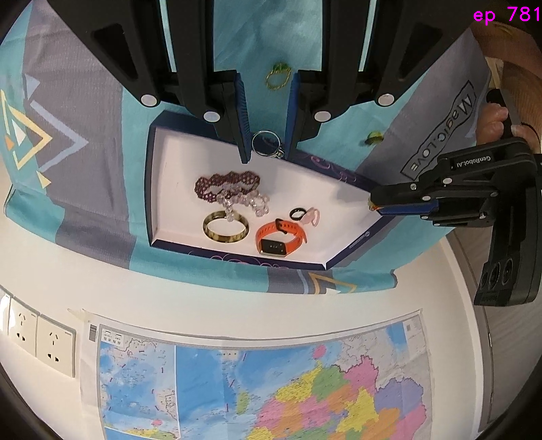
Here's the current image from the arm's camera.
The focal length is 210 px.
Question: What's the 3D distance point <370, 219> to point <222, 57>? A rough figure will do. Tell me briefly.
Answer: Between point <370, 219> and point <222, 57>, the distance is 11 inches.

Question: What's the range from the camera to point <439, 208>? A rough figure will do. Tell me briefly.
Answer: The distance from the camera to point <439, 208> is 6 inches.

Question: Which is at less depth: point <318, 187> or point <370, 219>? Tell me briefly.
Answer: Between point <318, 187> and point <370, 219>, the one more in the foreground is point <318, 187>.

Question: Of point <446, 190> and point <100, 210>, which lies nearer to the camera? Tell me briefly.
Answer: Looking at point <446, 190> and point <100, 210>, the camera sits closer to point <446, 190>.

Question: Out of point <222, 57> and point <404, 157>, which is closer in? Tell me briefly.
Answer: Of point <222, 57> and point <404, 157>, the camera is closer to point <222, 57>.

